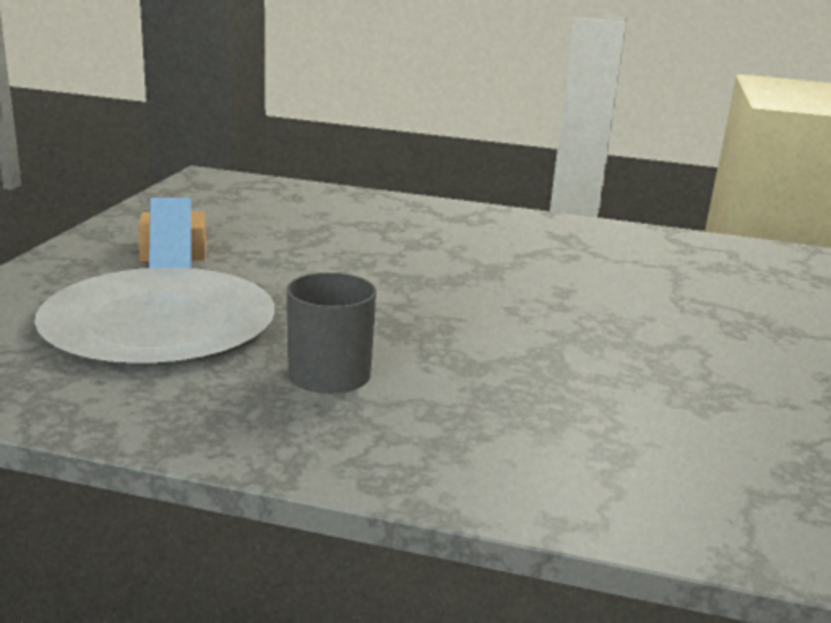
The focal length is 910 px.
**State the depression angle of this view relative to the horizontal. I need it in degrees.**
24

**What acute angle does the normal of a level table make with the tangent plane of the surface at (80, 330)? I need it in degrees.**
76

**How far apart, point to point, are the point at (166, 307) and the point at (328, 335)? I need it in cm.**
28.1

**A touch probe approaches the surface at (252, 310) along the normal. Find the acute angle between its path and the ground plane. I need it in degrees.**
82

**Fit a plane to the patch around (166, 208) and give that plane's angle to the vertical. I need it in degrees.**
47

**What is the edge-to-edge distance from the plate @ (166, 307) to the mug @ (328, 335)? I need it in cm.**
5.6

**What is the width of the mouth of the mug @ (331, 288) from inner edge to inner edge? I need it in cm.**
8.5

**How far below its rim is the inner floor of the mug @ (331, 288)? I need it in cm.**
9.2

